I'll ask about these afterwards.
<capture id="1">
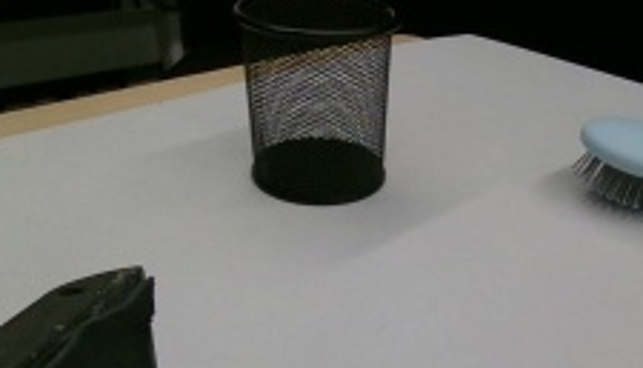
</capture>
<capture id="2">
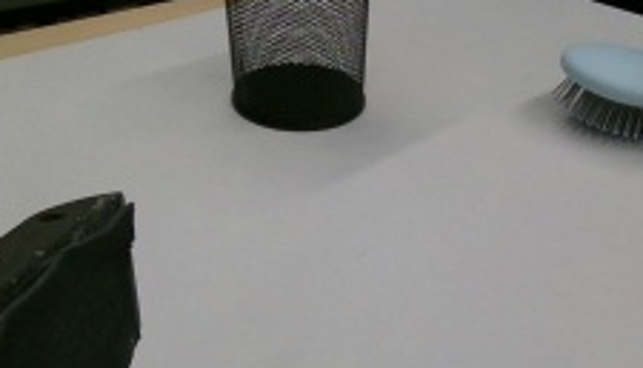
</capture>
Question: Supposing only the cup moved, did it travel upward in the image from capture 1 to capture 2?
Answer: yes

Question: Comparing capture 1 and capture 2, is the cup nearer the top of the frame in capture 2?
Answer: yes

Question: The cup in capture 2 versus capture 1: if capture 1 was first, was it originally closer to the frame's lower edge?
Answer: yes

